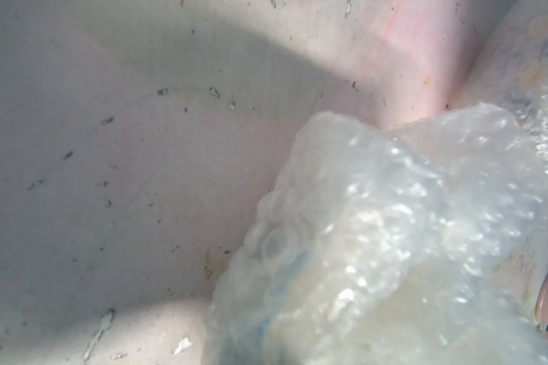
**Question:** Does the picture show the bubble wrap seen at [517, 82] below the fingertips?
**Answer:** No.

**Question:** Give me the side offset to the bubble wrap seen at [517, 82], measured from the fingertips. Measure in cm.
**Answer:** Approximately 16.8 centimetres right.

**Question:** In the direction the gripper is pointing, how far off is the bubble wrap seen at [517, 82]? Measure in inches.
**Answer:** 3.8 inches in the pointing direction.

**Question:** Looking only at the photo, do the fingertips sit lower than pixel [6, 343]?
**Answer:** No.

